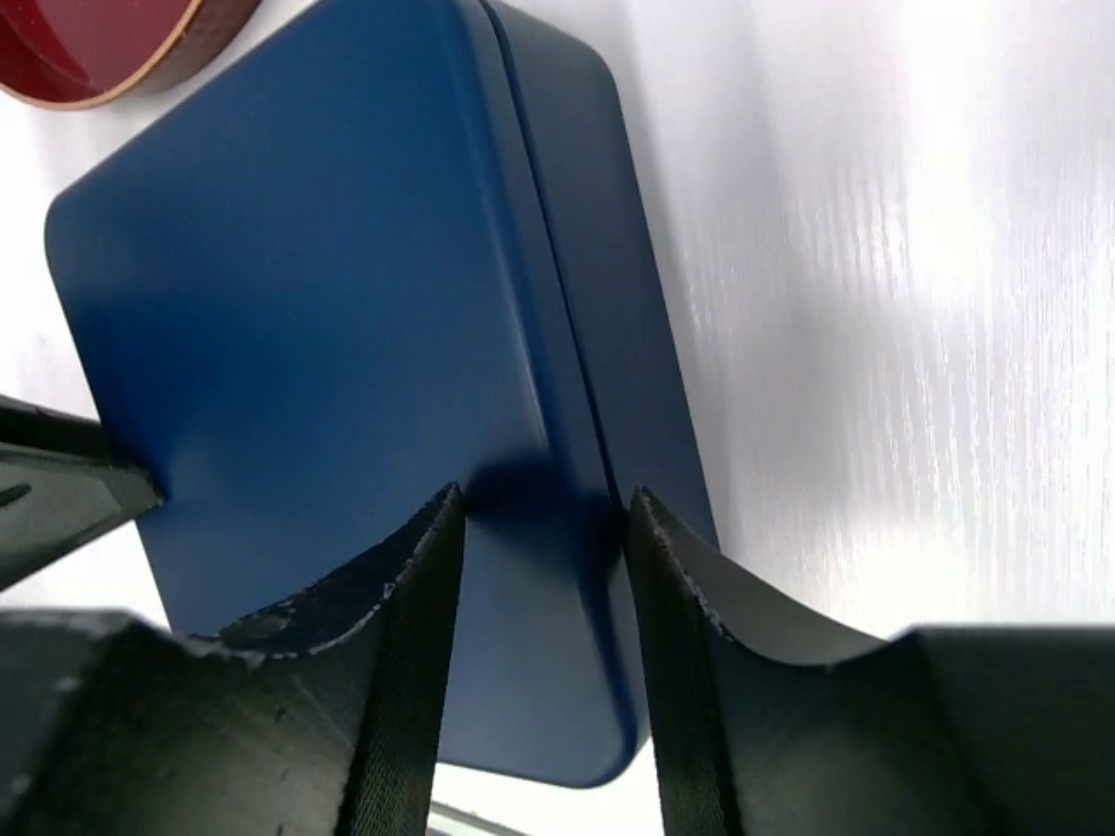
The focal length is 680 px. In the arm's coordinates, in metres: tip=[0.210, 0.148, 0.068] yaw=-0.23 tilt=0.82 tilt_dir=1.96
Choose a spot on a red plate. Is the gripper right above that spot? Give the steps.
Red plate: at (72, 53)
Where the gripper would land: (547, 499)
Offset right in the picture ≈ -0.272 m
Offset up in the picture ≈ 0.135 m
Picture right, in the arm's axes = (cos(yaw), sin(yaw)) = (cos(-0.23), sin(-0.23)) = (0.974, -0.228)
Picture up, in the arm's axes = (-sin(yaw), cos(yaw)) = (0.228, 0.974)
Move = offset right × picture right + offset up × picture up = -0.272 × (0.974, -0.228) + 0.135 × (0.228, 0.974) = (-0.234, 0.194) m
Target = tip + move = (0.210, 0.148) + (-0.234, 0.194) = (-0.024, 0.342) m
Distance to move = √((-0.234)² + 0.194²) = 0.304 m
Lined up (within 0.02 m)? 0.304 ≥ 0.02, so no
